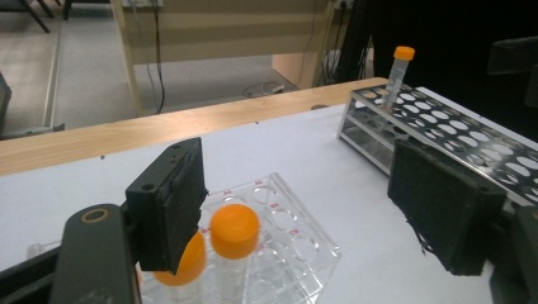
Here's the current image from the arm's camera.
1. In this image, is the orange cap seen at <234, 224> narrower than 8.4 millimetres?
no
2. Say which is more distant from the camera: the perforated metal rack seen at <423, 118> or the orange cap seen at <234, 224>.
the perforated metal rack
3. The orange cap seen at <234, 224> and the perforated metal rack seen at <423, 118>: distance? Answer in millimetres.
roughly 277 millimetres
